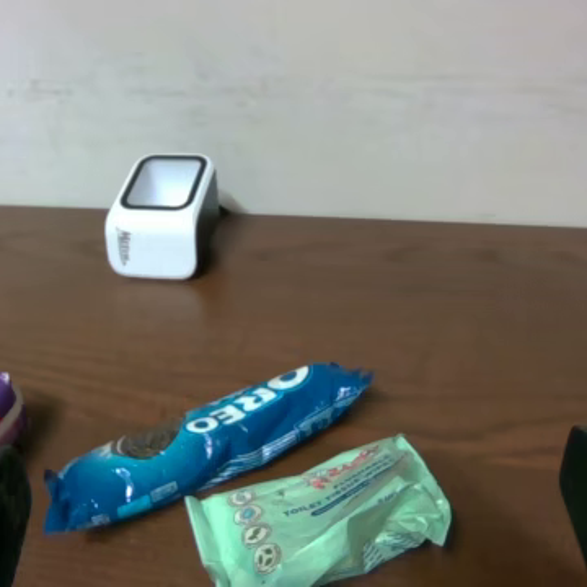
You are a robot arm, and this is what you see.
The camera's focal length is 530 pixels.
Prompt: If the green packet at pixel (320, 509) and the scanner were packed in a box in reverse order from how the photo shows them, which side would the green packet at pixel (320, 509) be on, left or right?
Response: left

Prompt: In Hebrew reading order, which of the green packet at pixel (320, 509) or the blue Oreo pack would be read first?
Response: the green packet

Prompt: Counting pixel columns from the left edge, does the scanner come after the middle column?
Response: no

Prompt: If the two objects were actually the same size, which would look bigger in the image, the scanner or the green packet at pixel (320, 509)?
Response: the green packet

